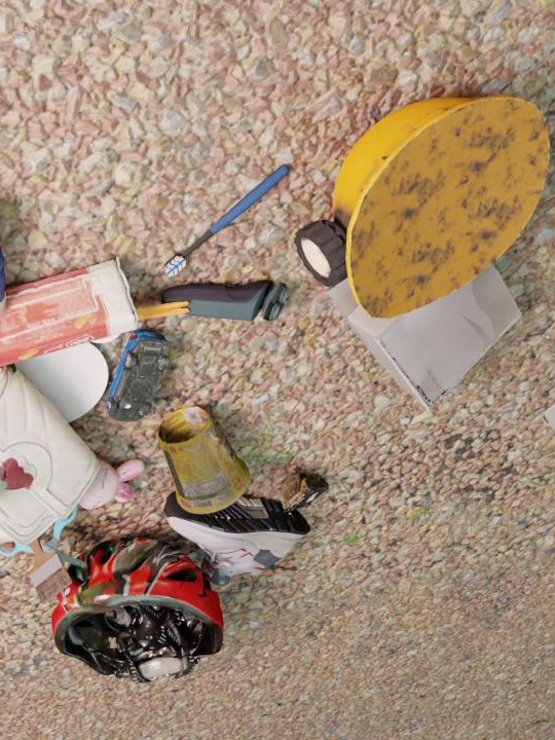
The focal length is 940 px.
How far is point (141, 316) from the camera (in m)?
1.018
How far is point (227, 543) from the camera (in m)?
1.238
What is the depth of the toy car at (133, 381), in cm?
107.6
